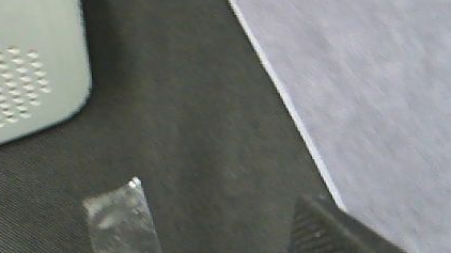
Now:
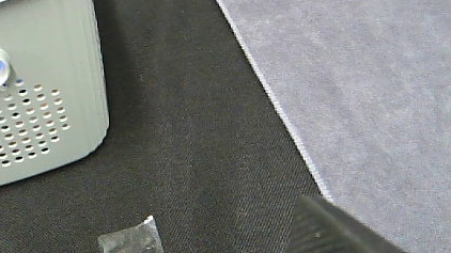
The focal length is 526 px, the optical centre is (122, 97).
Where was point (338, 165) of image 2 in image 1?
[327, 123]
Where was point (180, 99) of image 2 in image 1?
[164, 55]
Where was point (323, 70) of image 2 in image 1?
[311, 22]
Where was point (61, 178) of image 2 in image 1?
[42, 141]
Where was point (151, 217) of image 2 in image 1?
[137, 179]
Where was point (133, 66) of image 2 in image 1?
[114, 20]
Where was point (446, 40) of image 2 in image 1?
out of view
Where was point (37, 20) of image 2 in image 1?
out of view
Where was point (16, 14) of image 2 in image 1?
out of view
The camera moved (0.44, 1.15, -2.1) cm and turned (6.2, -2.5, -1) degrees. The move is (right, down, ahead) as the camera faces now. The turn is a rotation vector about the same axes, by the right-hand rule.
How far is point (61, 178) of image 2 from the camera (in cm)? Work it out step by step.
Match in image 1: (42, 141)
Lens distortion: small
With the camera's turn undone = (42, 141) rotated by (-6.2, 2.5, 1) degrees = (63, 197)
Disparity in y = 197 - 178 = 19 px
Pixels from centre = 197 - 97 = 100 px
Depth = (focal length × move down - pixels from centre × move ahead) / disparity = (526 × 1.15 - 100 × (-2.1)) / 19 = (604.9 - (-210)) / 19 = 814.9 / 19 = 42.9 cm
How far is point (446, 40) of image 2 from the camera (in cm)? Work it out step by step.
Match in image 1: out of view, so can't triangulate
Depth ≈ 48.2 cm
